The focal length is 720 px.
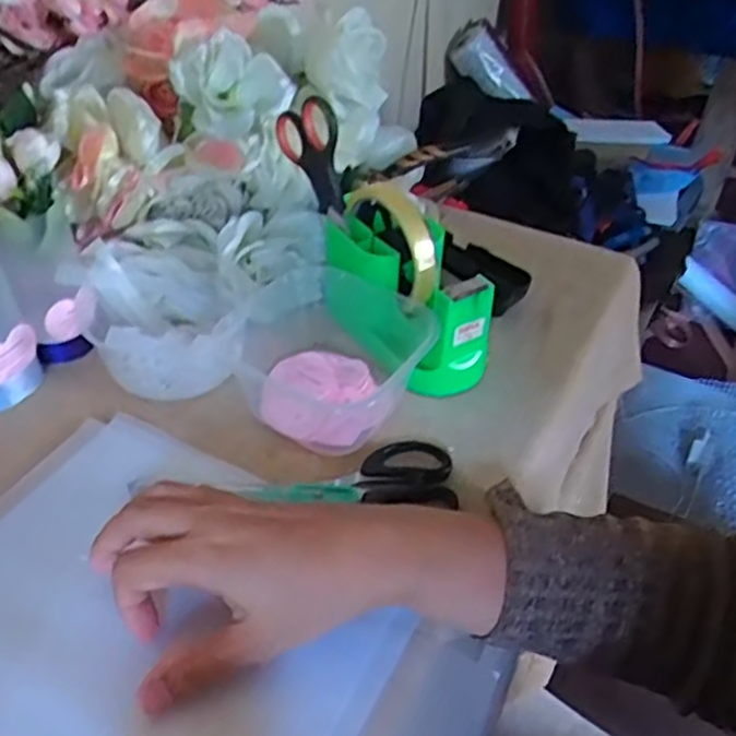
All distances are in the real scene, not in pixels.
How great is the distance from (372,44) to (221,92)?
0.129 metres

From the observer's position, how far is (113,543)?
1.153ft

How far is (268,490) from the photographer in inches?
16.44

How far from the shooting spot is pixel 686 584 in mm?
370

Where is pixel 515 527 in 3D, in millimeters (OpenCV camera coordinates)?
(75, 81, 362)

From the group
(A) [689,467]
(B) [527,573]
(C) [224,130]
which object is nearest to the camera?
(B) [527,573]

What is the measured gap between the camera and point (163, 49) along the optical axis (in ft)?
1.725

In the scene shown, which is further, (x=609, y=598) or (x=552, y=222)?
(x=552, y=222)

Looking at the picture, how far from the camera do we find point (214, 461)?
0.439 meters

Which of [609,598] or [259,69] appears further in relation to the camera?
[259,69]

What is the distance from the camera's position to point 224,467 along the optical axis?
436 mm

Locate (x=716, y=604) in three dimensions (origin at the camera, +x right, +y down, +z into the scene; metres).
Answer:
(0.179, 0.121, 0.367)

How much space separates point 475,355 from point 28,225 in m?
0.300

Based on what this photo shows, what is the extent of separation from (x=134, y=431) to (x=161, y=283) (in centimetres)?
12.2

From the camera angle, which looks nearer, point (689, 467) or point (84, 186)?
point (84, 186)

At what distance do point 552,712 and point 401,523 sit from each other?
0.227 m

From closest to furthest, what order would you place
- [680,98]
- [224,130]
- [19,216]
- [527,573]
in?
[527,573] → [19,216] → [224,130] → [680,98]

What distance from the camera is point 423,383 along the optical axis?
487 mm

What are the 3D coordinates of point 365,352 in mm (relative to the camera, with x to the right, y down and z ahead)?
(-2, -12, 524)

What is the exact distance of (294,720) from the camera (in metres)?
0.330

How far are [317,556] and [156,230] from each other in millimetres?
305

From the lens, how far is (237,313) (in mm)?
520

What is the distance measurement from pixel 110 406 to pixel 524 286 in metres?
0.316
